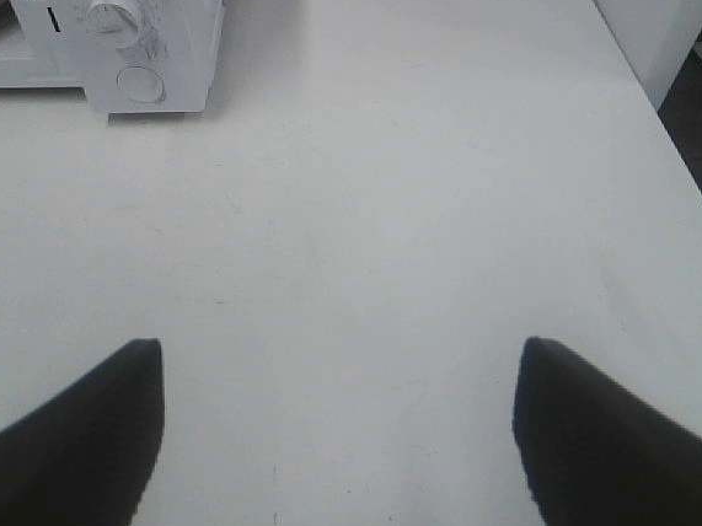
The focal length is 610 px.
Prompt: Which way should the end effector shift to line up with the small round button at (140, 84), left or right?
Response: left

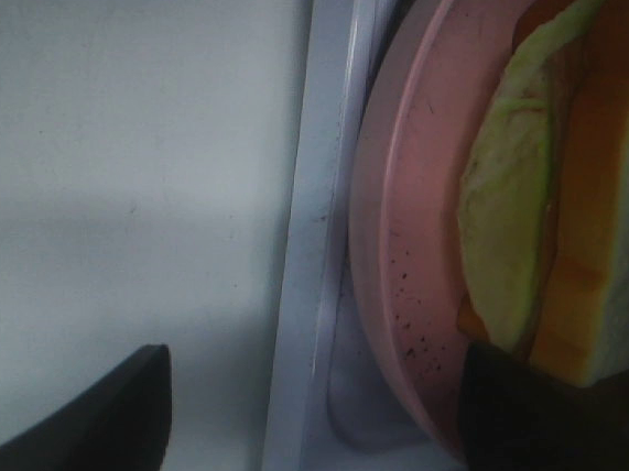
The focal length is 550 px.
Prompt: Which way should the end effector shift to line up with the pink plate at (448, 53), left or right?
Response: right

